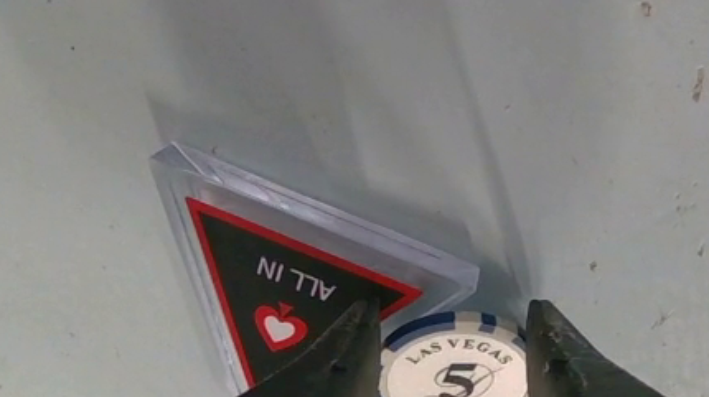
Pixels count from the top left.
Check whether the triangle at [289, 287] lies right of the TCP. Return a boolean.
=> False
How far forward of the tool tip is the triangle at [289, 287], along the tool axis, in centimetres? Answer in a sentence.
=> The along-axis distance from the fingertips to the triangle at [289, 287] works out to 0.8 centimetres.
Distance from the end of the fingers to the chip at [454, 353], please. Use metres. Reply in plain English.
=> Straight-line range from the fingertips to the chip at [454, 353]: 0.009 metres.
